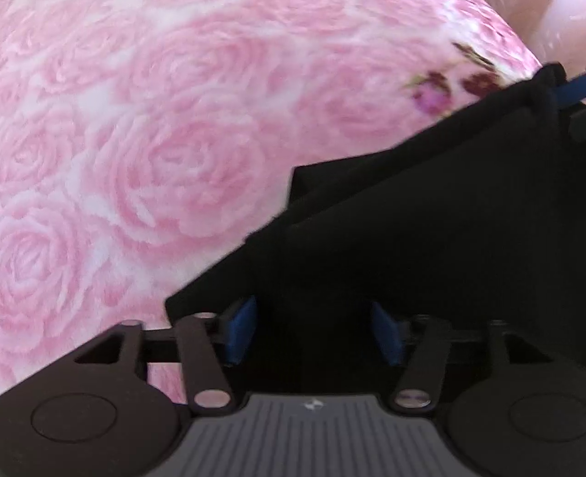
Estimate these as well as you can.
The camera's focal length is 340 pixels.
Are the camera and the spot at (253, 176) separated by more than 9cm? Return a boolean.
Answer:
true
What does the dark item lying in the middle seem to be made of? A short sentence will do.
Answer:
It seems to be made of soft fabric.
Find the distance between the pink rose blanket located at (135, 108) and the camera.
Answer:
22.0cm
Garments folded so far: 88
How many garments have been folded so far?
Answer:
88 garments
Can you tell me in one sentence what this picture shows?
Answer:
A black gripper with blue pads on its fingers is positioned over a piece of black cloth lying on a pink rose-patterned fabric.
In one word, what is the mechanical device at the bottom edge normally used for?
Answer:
Gripping
